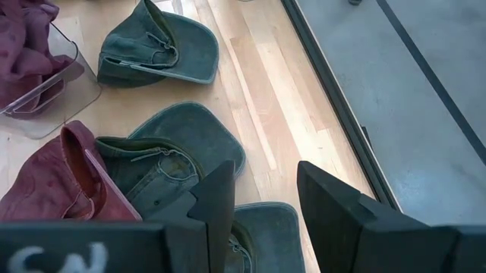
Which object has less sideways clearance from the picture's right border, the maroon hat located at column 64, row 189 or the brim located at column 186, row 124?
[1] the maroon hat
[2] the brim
[2] the brim
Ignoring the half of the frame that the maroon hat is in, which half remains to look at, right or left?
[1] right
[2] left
[1] right
